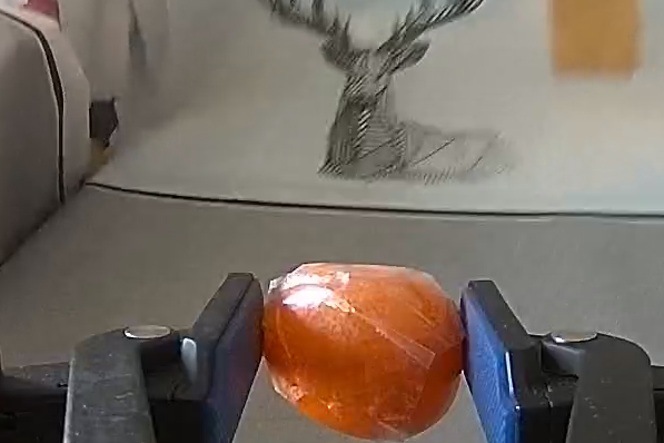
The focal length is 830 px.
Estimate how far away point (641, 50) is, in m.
0.534
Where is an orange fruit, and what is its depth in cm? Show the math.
Position in the image: (360, 341)
Opposite edges: (359, 436), (365, 265)
Span in pixels = √((365 - 359)² + (436 - 265)²) = 171 px
Real span ≈ 2.8 cm
Distance from the camera = focal length × real span / span in pixels = 830 × 2.8 / 171 = 13.6 cm
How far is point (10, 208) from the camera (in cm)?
46.1
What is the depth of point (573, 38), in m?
0.546
